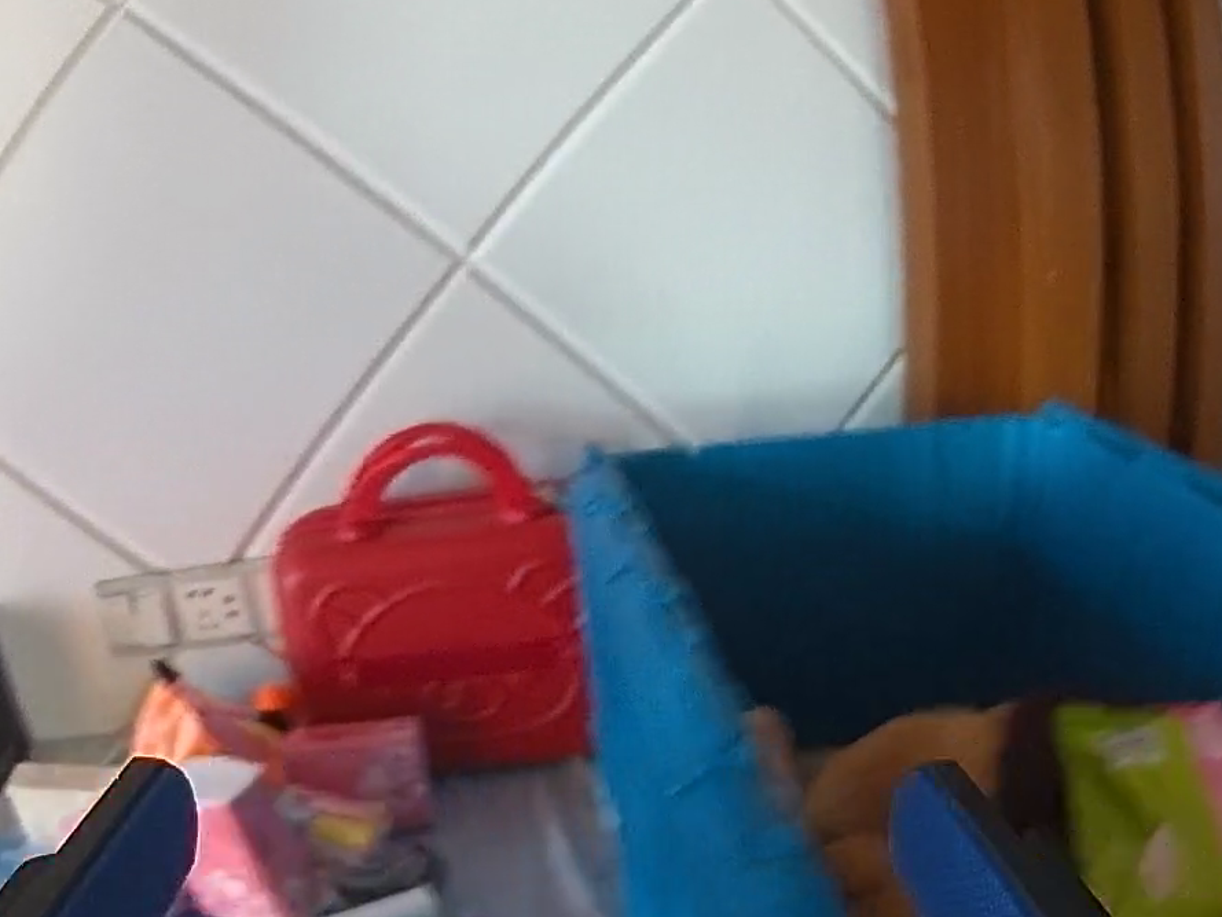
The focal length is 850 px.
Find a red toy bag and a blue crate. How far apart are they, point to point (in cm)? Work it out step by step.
Red toy bag: at (435, 611), depth ~ 65.9 cm
Blue crate: at (839, 579), depth ~ 62.8 cm
Offset in the image plane ~ 31.4 cm
Depth offset = 65.9 - 62.8 = 3.1 cm
Total distance = sqrt(offset in the image plane**2 + depth offset**2) = sqrt(31.4**2 + 3.1**2) = 31.6 cm
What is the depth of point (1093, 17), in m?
0.627
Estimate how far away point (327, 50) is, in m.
0.656
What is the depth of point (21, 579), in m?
0.746
